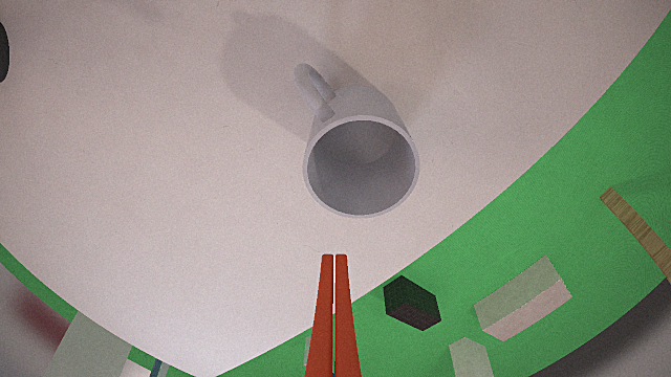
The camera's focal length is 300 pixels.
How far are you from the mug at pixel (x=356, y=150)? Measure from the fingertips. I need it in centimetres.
The gap is 14 cm.

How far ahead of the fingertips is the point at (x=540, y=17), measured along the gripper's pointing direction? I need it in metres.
0.14 m from the fingertips.

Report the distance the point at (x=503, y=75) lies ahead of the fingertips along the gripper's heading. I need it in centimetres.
14 cm forward.

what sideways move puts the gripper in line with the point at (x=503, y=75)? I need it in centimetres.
About 15 cm right, I think.

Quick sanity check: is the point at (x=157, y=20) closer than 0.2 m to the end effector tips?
nope

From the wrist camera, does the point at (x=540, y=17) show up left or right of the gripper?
Right for the point at (x=540, y=17).

